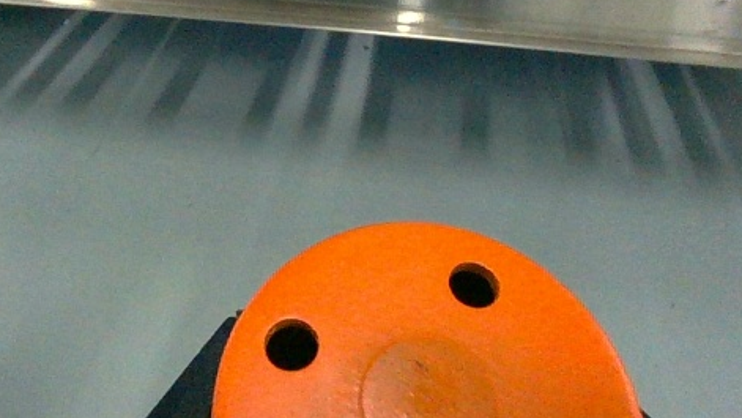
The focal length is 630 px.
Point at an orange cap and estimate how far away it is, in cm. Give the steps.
Location: (421, 396)
Opposite edges: (216, 387), (630, 387)
Size in the image = 630 - 216 = 414 px
Physical size ≈ 4.5 cm
Depth = focal length * physical size / size in the image = 630 * 4.5 / 414 = 6.8 cm
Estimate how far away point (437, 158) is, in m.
0.988
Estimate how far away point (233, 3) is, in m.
0.744
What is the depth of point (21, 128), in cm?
105.8
